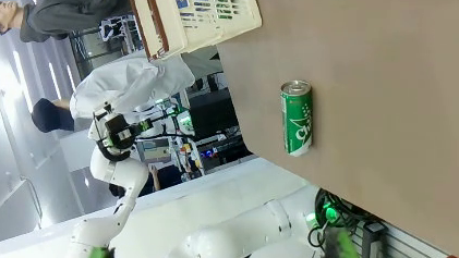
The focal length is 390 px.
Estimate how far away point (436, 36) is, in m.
0.350
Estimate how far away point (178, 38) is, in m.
0.717
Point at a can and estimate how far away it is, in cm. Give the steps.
Position in the image: (297, 98)
Opposite edges: (296, 81), (296, 156)
Span in the image = 156 - 81 = 75 px
Physical span ≈ 13.7 cm
Distance from the camera = focal length * physical span / span in the image = 390 * 13.7 / 75 = 71.2 cm
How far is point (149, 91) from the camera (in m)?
2.005
